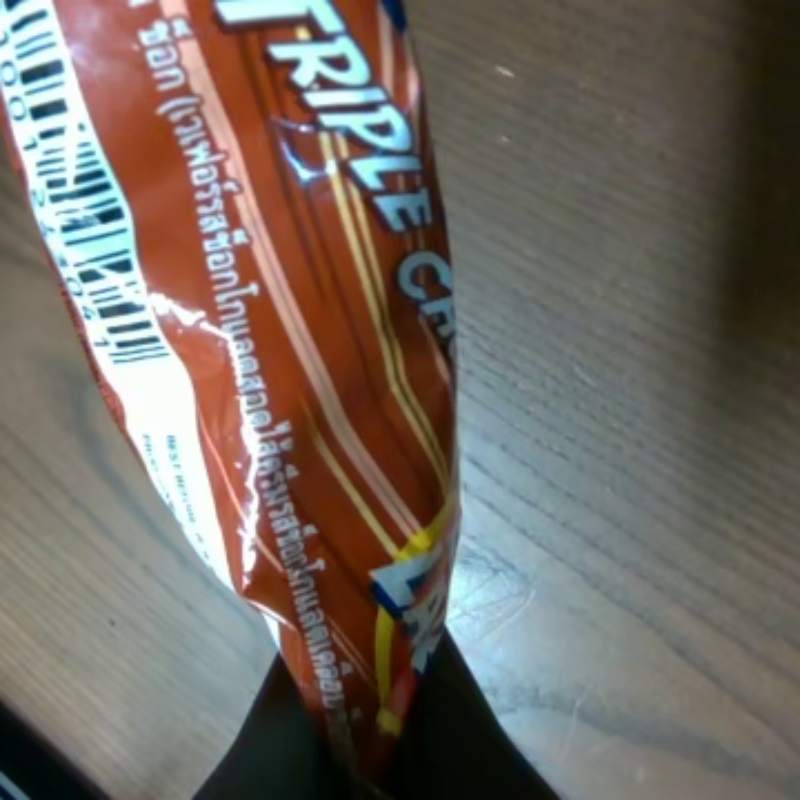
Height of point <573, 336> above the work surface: 0 centimeters
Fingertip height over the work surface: 13 centimeters
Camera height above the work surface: 21 centimeters
